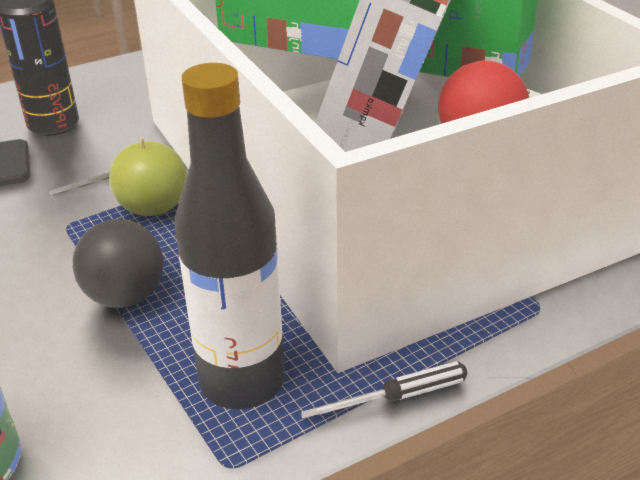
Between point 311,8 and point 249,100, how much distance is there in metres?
0.179

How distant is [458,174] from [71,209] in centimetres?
37.9

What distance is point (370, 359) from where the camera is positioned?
0.600 meters

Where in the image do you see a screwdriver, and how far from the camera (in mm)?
[403, 387], 562 mm

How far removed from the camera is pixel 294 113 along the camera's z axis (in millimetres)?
538

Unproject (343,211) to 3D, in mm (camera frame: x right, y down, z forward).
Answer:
(14, -17, 508)

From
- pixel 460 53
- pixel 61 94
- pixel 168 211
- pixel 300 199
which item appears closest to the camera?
pixel 300 199

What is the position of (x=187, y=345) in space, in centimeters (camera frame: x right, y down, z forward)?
(-9.6, 7.7, 61.5)

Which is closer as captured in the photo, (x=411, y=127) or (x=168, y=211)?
(x=168, y=211)

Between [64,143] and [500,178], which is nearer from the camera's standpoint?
[500,178]

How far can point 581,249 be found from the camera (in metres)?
0.648

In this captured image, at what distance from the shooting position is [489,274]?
0.611 m

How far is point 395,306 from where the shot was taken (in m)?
0.581

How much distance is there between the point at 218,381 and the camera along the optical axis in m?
0.554

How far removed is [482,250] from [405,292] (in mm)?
64

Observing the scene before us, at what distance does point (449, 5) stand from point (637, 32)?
144 millimetres

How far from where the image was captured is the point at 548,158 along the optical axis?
22.47 inches

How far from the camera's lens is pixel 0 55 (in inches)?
100.57
